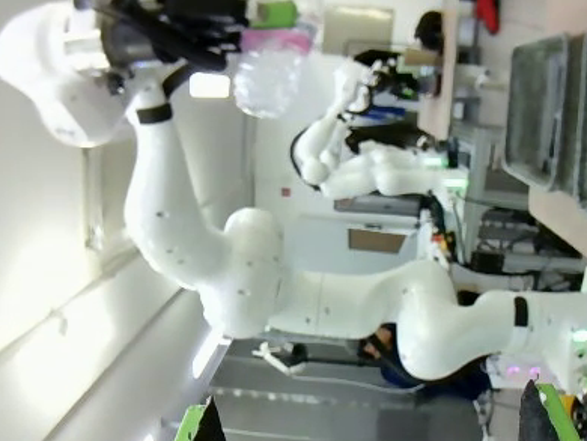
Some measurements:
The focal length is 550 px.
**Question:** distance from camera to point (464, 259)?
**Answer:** 7.9 ft

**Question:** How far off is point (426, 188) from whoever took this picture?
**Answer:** 7.9 ft

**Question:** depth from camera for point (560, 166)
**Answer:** 2.2 ft

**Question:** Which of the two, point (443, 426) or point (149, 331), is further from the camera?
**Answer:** point (443, 426)

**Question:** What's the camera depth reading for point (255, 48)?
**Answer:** 1.5 ft

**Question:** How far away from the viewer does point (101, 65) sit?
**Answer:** 1.7 ft

